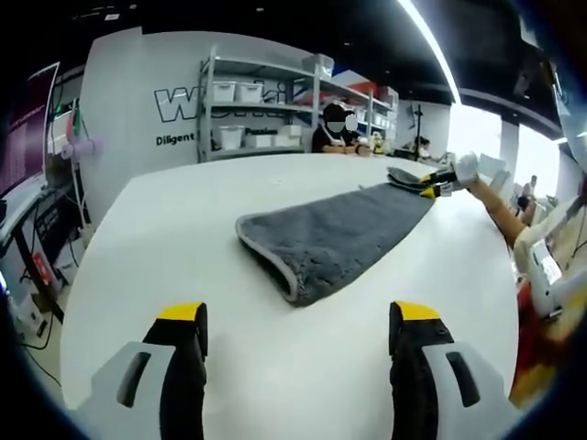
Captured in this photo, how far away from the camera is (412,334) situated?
6.7 cm

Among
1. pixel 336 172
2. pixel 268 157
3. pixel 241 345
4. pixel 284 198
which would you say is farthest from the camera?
pixel 268 157

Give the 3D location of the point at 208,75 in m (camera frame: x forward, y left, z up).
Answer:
(1.403, 0.886, 1.446)

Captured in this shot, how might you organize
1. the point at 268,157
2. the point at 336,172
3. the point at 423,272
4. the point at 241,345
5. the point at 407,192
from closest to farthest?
the point at 241,345
the point at 423,272
the point at 407,192
the point at 336,172
the point at 268,157

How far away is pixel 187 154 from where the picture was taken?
6.963ft

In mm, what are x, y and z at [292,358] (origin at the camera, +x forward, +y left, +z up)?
(109, 3, -96)

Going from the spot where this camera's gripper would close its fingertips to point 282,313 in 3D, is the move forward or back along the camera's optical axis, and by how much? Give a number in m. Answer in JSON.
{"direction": "forward", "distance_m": 0.024}

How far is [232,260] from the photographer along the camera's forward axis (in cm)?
20.8

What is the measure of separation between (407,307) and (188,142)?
2.66m

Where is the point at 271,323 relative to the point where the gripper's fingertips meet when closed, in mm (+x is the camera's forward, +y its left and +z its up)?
(13, 18, -31)

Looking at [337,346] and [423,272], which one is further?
[423,272]

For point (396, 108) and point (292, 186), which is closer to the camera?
point (292, 186)

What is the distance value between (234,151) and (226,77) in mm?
1168

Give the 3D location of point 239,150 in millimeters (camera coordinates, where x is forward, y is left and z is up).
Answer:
(2030, 643, 776)

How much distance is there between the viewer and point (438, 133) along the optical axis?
4.21 meters

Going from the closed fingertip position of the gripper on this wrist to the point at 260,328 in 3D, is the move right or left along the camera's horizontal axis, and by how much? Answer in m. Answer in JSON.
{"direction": "left", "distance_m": 0.026}

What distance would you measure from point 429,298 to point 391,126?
15.921 ft

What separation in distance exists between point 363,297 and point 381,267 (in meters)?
0.06

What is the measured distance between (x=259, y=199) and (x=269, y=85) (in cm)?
287.2

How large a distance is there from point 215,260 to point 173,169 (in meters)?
0.80

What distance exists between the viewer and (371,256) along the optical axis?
0.716 ft

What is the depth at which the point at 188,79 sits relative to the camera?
1689mm

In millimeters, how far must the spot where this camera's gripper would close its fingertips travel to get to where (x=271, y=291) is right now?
53

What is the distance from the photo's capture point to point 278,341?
0.402 feet

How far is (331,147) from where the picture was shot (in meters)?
1.53

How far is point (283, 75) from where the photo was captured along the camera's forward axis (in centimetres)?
223.7

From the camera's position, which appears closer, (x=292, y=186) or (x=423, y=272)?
(x=423, y=272)
